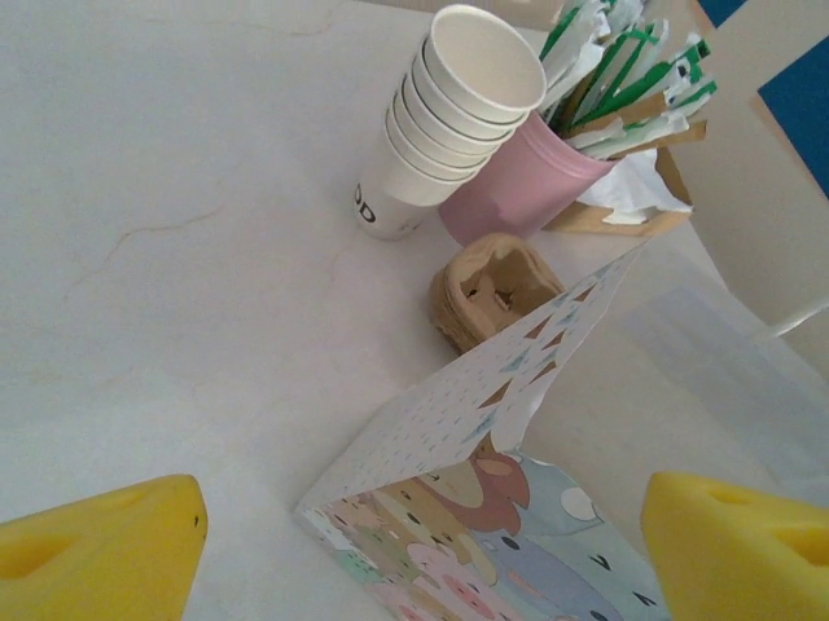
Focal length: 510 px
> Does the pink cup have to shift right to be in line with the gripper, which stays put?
No
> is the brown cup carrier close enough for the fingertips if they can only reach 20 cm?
No
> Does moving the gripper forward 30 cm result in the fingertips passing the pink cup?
No
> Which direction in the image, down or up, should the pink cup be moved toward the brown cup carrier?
Down
